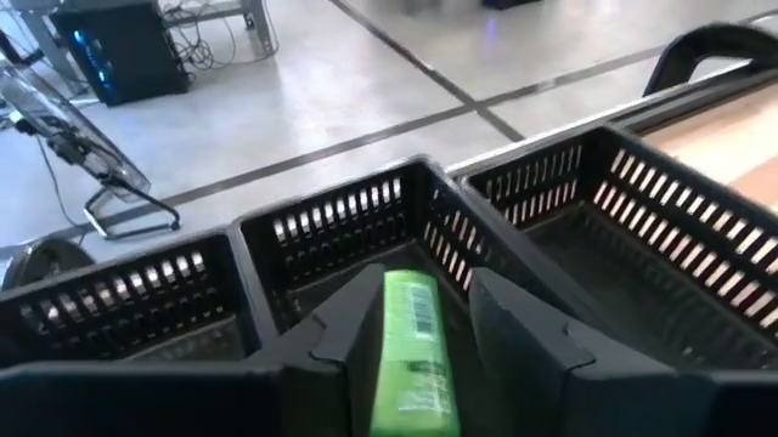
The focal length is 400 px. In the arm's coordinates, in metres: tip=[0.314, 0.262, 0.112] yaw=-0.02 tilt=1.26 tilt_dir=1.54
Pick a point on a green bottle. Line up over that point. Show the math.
Green bottle: pixel (412, 352)
Where the gripper would land: (415, 414)
Offset right in the picture ≈ 0.000 m
Offset up in the picture ≈ 0.024 m
Picture right, in the arm's axes = (cos(yaw), sin(yaw)) = (cos(-0.02), sin(-0.02)) = (1.000, -0.020)
Picture up, in the arm's axes = (-sin(yaw), cos(yaw)) = (0.020, 1.000)
Move = offset right · picture right + offset up · picture up = 0.000 · (1.000, -0.020) + 0.024 · (0.020, 1.000) = (0.000, 0.024) m
Target = tip + move = (0.314, 0.262) + (0.000, 0.024) = (0.314, 0.286) m
Distance to move = √(0.000² + 0.024²) = 0.024 m
Lined up before moving (within 0.02 m)? 0.024 ≥ 0.02, so no
